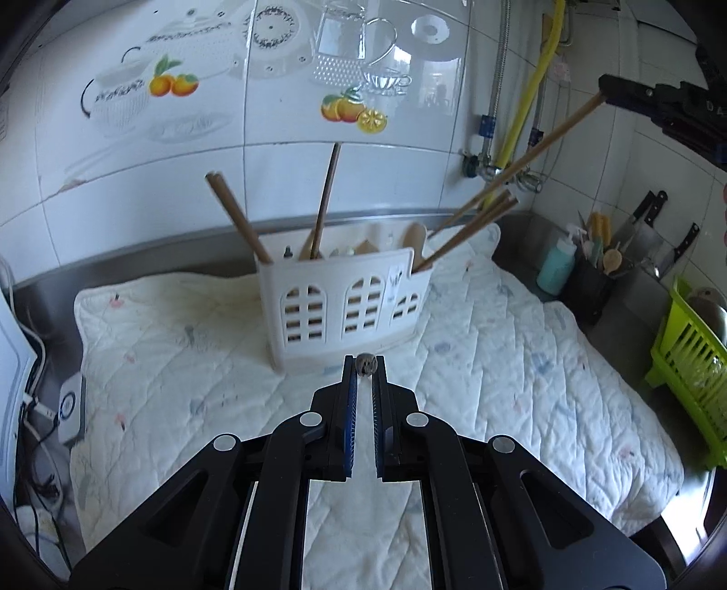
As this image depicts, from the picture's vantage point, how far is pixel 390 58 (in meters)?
0.289

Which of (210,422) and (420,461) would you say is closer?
(420,461)

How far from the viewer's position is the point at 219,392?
0.858 ft

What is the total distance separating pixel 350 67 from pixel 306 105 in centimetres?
8.1

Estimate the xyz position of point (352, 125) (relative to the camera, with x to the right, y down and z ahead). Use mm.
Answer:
(-19, -231, 335)

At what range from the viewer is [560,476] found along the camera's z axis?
20.1cm

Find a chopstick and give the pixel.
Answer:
(366,364)

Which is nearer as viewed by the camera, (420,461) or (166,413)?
(420,461)

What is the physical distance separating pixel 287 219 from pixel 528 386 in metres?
0.401

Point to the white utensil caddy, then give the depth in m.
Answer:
(345, 308), 0.278 m

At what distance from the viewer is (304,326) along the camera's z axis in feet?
0.892

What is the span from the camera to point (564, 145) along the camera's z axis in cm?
47.3

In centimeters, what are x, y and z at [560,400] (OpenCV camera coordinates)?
(25.9, 14.3, 28.9)

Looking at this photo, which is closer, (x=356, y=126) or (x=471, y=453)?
(x=471, y=453)

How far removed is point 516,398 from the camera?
0.295m

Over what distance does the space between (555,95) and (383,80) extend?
48.0 cm

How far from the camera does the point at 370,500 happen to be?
0.195 meters

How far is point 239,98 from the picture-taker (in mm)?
251

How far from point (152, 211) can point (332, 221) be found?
0.259m
